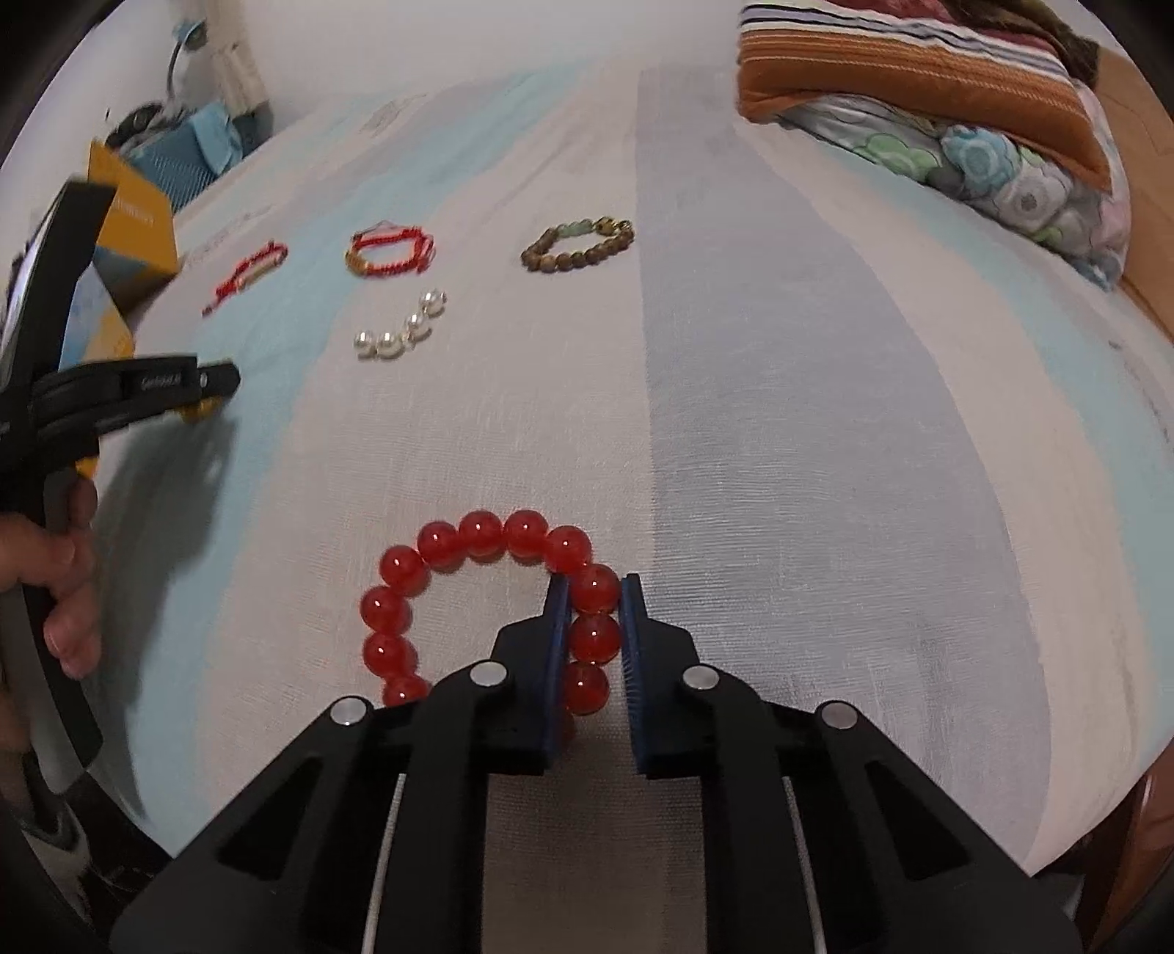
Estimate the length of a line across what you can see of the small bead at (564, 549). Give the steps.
Physical size ≈ 1.3 cm
Endpoints: (544, 549), (591, 549)
Apparent size = 591 - 544 = 47 px
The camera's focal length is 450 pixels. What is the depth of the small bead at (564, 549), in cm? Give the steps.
Depth = focal length × physical size / apparent size = 450 × 1.3 / 47 = 12.4 cm
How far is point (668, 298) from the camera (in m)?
0.196
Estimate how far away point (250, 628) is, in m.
0.112
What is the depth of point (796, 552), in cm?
12.7
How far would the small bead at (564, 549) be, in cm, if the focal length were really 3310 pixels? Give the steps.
Depth = focal length × physical size / apparent size = 3310 × 1.3 / 47 = 91.6 cm
